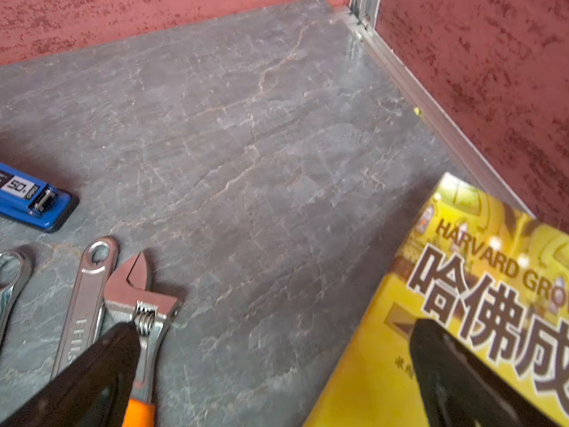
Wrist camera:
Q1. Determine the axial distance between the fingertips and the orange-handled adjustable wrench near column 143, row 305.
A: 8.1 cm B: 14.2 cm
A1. A

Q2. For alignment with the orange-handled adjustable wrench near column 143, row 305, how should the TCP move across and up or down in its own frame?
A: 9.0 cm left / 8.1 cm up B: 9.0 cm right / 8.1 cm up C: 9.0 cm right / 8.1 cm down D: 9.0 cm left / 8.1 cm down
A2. D

